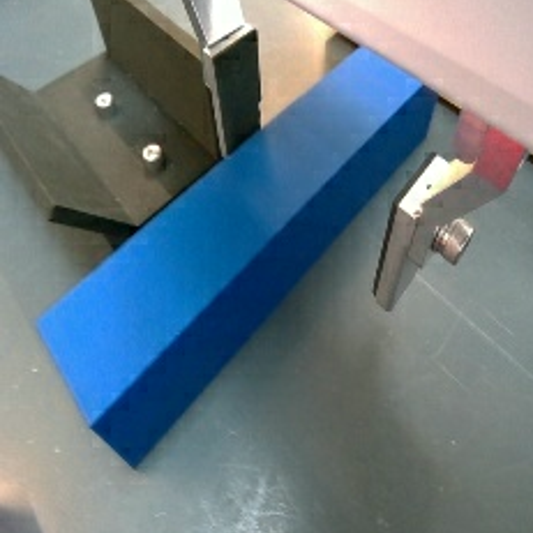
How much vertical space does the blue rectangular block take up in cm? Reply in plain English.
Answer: It's 4 centimeters tall.
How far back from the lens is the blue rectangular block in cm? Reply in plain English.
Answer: 11 centimeters.
